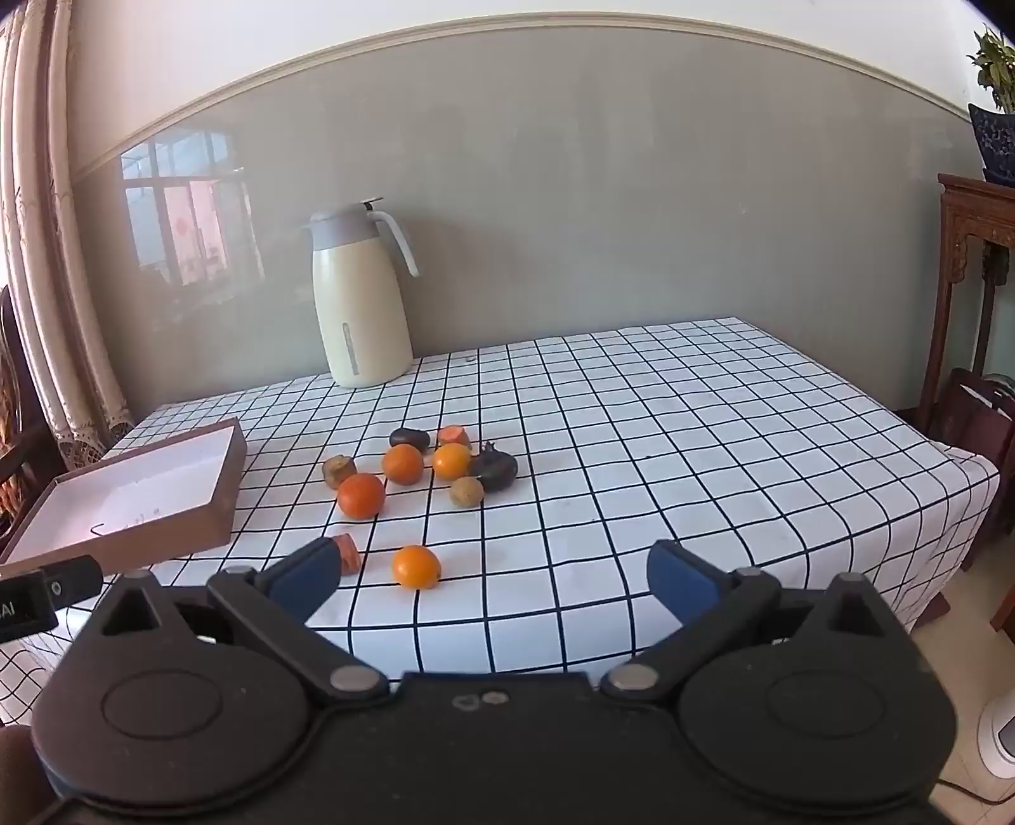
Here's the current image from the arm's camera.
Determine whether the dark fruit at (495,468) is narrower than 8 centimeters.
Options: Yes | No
Yes
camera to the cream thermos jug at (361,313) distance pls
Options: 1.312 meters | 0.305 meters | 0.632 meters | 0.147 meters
0.632 meters
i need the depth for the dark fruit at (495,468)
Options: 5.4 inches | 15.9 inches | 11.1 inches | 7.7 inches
15.9 inches
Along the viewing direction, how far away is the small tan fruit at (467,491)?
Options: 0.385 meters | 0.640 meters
0.385 meters
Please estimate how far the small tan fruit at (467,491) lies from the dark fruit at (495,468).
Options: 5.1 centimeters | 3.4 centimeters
3.4 centimeters
